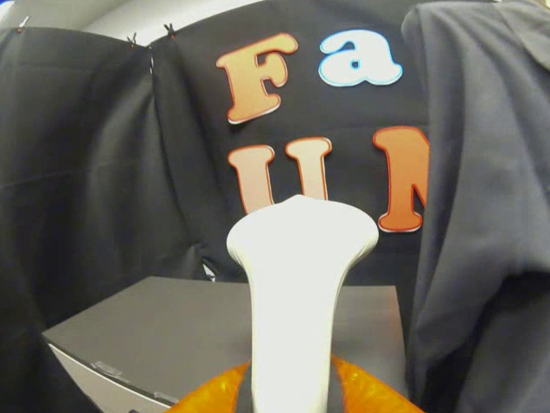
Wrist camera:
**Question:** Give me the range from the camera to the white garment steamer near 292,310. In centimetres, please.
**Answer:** About 11.2 centimetres.

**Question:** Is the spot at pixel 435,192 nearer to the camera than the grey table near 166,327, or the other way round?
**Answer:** The spot at pixel 435,192.

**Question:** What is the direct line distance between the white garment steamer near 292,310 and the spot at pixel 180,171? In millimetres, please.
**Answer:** About 1016 millimetres.

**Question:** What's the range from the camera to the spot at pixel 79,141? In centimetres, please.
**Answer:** About 74.2 centimetres.

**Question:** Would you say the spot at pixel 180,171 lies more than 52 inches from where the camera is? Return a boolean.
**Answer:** False

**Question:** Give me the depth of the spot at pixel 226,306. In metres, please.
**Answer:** About 0.404 metres.

